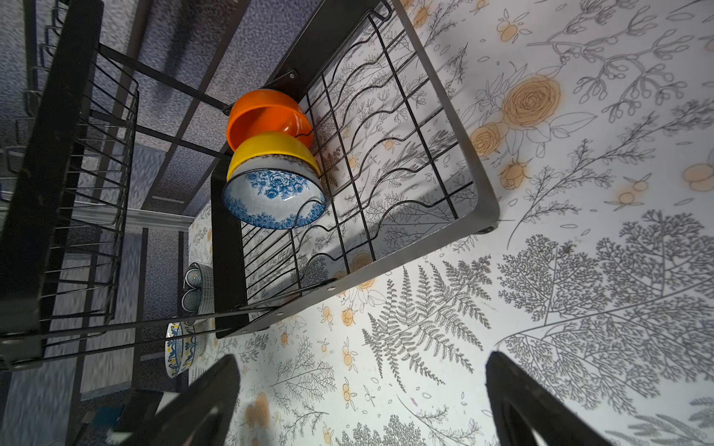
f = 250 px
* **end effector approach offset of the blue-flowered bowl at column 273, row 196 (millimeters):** 270
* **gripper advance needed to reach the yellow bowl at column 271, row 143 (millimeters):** 225
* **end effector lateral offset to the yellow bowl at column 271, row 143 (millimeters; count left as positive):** +102
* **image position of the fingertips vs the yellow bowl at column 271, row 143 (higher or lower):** lower
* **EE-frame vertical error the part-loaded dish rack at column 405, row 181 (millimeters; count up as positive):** +6
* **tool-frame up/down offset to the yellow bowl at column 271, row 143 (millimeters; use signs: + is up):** +39
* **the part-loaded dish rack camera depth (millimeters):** 268
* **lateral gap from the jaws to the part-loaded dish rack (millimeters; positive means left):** -46
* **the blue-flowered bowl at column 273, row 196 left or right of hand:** left
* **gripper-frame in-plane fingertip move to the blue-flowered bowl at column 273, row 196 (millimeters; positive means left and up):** +125, -36
